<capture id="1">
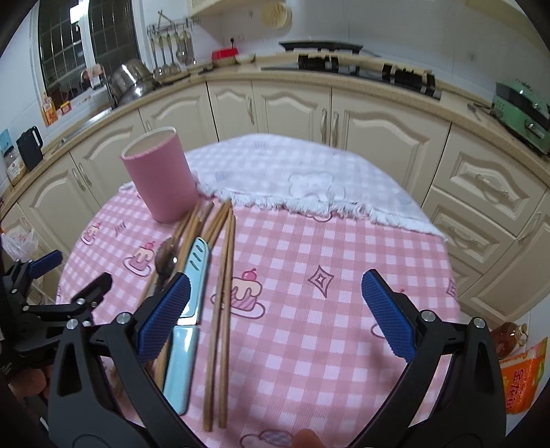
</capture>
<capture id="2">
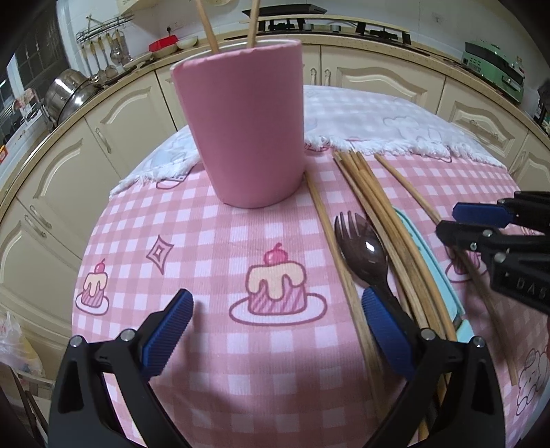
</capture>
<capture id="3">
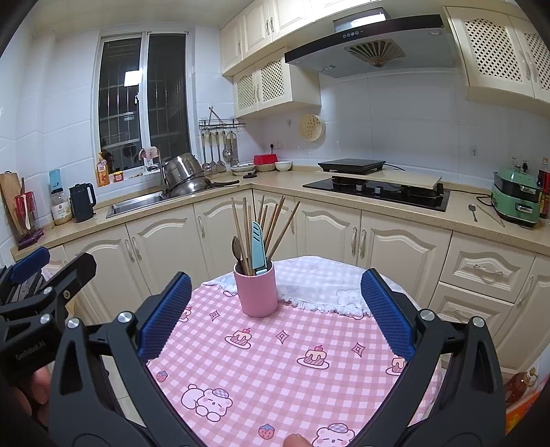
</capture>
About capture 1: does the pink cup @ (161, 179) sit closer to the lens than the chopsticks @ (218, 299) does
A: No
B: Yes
A: No
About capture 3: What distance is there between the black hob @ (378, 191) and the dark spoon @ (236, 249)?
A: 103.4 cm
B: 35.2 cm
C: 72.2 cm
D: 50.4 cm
C: 72.2 cm
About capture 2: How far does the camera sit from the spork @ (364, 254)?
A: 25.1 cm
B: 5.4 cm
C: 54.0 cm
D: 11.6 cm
D: 11.6 cm
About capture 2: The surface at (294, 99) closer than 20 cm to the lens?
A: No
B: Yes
B: Yes
